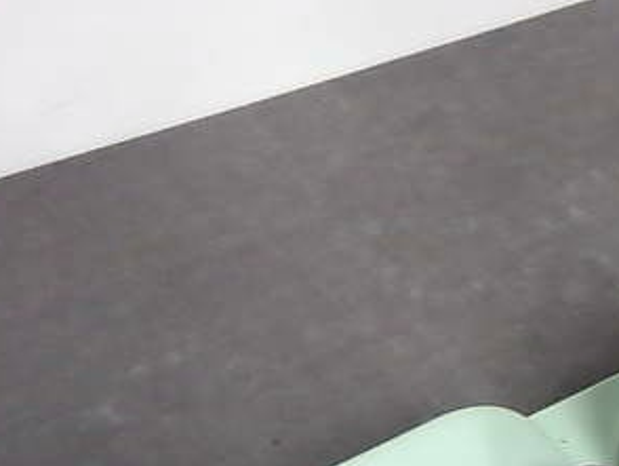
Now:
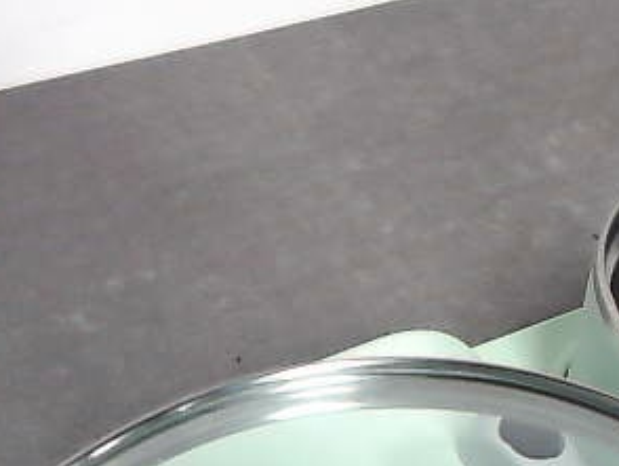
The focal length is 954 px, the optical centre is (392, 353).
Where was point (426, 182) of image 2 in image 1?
[448, 242]
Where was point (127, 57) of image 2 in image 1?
[131, 135]
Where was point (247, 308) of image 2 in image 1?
[280, 387]
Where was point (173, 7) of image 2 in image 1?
[175, 81]
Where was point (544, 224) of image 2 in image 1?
[574, 278]
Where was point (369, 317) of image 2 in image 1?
[407, 387]
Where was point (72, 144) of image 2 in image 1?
[83, 228]
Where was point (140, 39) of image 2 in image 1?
[143, 115]
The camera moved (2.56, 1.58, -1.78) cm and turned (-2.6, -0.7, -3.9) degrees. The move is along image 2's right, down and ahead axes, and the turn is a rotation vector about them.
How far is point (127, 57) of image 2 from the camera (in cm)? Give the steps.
Same point in image 1: (131, 135)
Lens distortion: small
With the camera's turn undone = (131, 135) rotated by (2.6, 0.7, 3.9) degrees = (157, 73)
Parallax in x = 157 - 127 = 30 px
Pixels from centre = 157 - 392 = -235 px
Depth = (focal length · move right - pixels from centre · move ahead) / parallax = (954 · 2.56 - (-235) · (-1.78)) / 30 = (2442.24 - 418.3) / 30 = 2023.94 / 30 = 67.5 cm
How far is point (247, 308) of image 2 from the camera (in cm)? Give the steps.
Same point in image 1: (280, 387)
Lens distortion: small
With the camera's turn undone = (280, 387) rotated by (2.6, 0.7, 3.9) degrees = (291, 336)
Parallax in x = 291 - 247 = 44 px
Pixels from centre = 291 - 392 = -101 px
Depth = (focal length · move right - pixels from centre · move ahead) / parallax = (954 · 2.56 - (-101) · (-1.78)) / 44 = (2442.24 - 179.78) / 44 = 2262.46 / 44 = 51.4 cm
